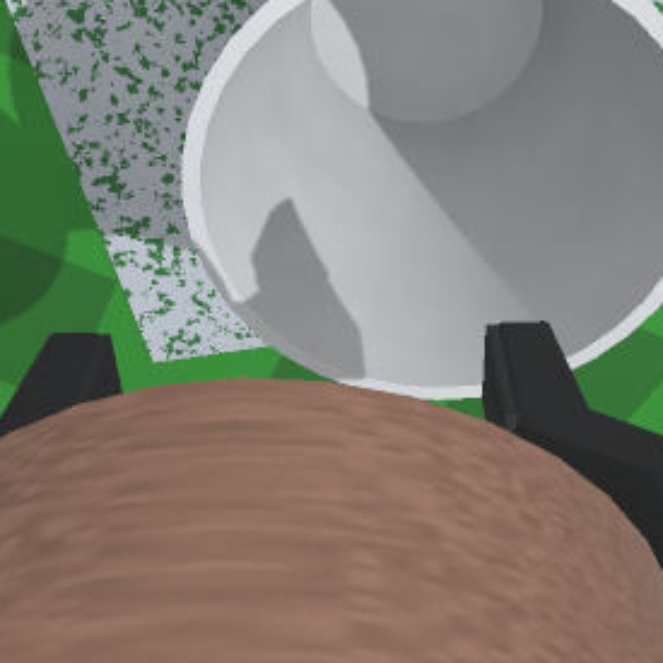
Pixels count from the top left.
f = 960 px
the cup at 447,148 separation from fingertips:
4.2 in
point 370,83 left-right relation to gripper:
right
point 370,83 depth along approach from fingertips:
4.5 in
